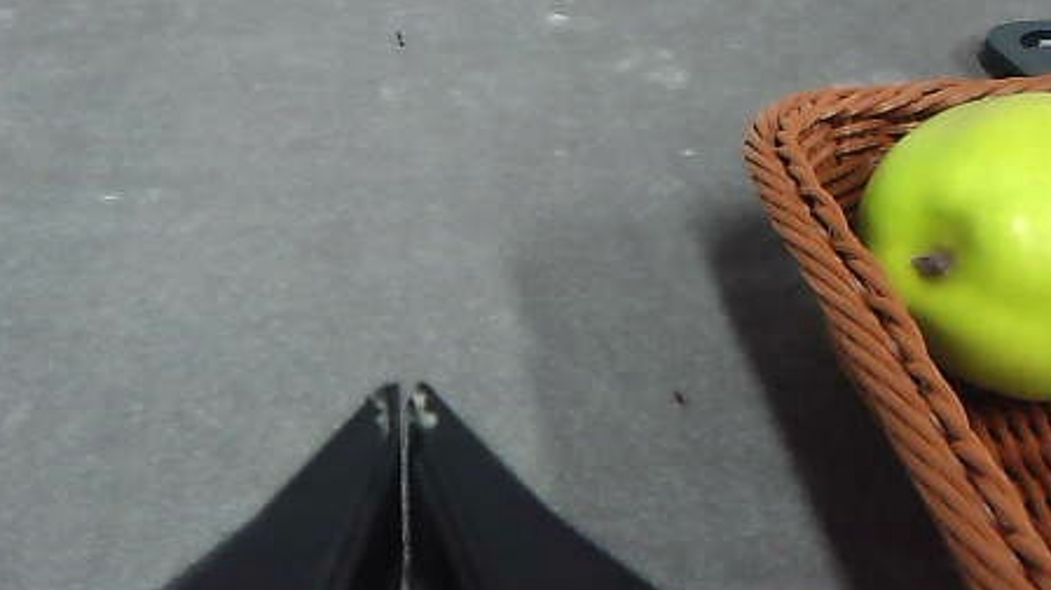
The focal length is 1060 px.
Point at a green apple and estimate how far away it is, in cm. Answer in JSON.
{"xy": [1014, 239], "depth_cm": 23.1}
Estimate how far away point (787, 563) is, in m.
0.249
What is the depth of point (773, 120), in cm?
29.6
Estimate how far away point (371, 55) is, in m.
0.496
